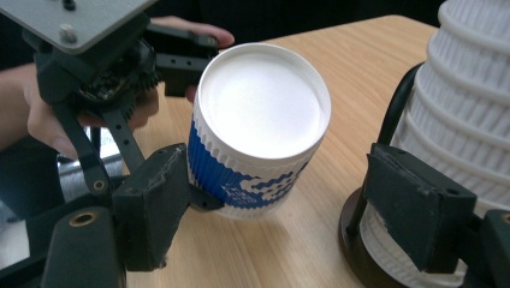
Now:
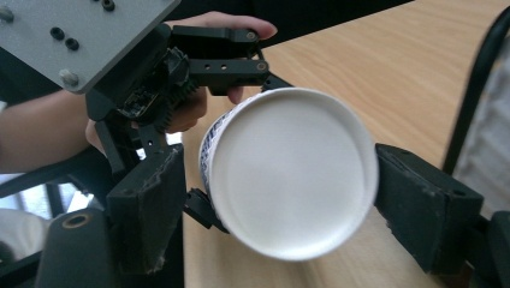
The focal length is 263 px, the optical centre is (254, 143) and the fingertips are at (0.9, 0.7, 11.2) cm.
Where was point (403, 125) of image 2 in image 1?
[334, 141]
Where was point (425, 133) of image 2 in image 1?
[351, 149]
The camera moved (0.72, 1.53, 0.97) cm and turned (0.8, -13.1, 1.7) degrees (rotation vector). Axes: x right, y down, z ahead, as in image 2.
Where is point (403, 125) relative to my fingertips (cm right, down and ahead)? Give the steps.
In image 1: (334, 141)
Lens distortion: small
Without the rotation = (334, 141) rotated by (-0.8, 13.1, -1.7) degrees = (406, 141)
Disparity in y = 141 - 125 = 16 px
Pixels from centre = 141 - 143 = -2 px
Depth = (focal length * move down - pixels from centre * move ahead) / disparity = (263 * 1.53 - (-2) * 0.97) / 16 = (402.39 - (-1.94)) / 16 = 404.33 / 16 = 25.3 cm
Right of the camera = (x - centre x) * depth / focal length = (403 - 254) * 25.3 / 263 = 14.3 cm
Down from the camera = (y - centre y) * depth / focal length = (125 - 143) * 25.3 / 263 = -1.7 cm
From the fingertips = (right, down, depth) - fingertips = (14.3, -1.7, 25.3) - (0.9, 0.7, 11.2) = (13.4, -2.4, 14.1) cm
Between the fingers? no
